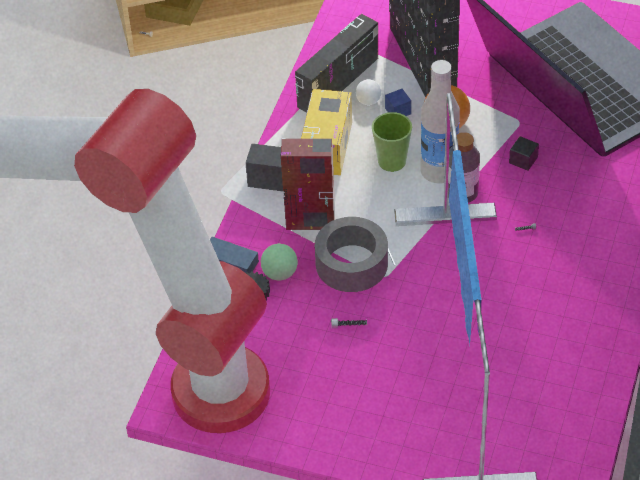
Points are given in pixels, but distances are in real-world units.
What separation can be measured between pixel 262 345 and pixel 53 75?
1469 millimetres

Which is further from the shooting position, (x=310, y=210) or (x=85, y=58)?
(x=85, y=58)

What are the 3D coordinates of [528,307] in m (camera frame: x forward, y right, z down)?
(2.747, 0.316, 0.102)

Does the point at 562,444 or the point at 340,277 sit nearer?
the point at 562,444

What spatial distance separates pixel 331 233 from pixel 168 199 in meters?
0.51

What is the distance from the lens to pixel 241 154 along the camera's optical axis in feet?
12.54

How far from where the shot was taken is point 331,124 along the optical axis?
291.2 cm

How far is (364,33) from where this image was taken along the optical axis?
3.03 meters

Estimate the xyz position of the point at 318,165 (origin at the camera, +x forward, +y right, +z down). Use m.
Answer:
(2.747, -0.002, -0.113)

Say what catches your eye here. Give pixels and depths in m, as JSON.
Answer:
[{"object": "ball", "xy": [368, 92], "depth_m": 3.005}, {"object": "block", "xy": [523, 153], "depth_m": 2.906}]

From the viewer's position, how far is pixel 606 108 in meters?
3.00

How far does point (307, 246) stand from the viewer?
2.84 meters

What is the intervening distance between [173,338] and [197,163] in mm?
1349

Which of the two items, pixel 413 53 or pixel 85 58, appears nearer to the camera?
pixel 413 53

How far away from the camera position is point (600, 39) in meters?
3.10

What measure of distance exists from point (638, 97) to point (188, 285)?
0.96 metres

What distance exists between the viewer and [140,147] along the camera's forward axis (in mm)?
2268

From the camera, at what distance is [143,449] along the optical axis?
3.34 m
